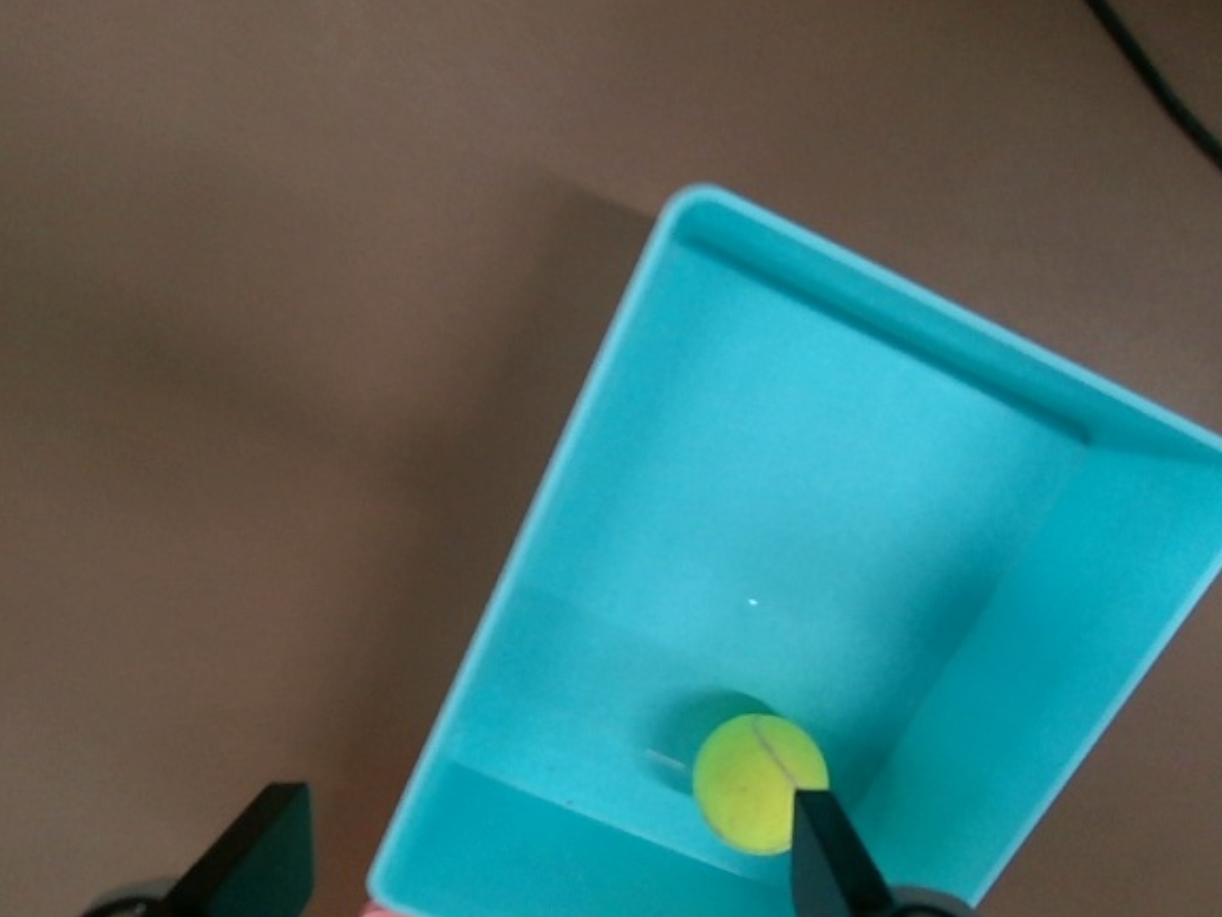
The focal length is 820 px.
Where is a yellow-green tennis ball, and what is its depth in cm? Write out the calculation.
Position in the image: (750, 765)
Edge pixels: (720, 836), (791, 723)
Apparent size = sqrt((791 - 720)^2 + (836 - 723)^2) = 133 px
True size ≈ 5.9 cm
Depth = focal length * true size / apparent size = 820 * 5.9 / 133 = 36.4 cm
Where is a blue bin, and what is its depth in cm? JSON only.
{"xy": [831, 505], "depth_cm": 36.9}
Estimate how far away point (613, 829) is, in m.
0.428
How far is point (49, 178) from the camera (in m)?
0.332
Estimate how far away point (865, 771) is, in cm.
40.8
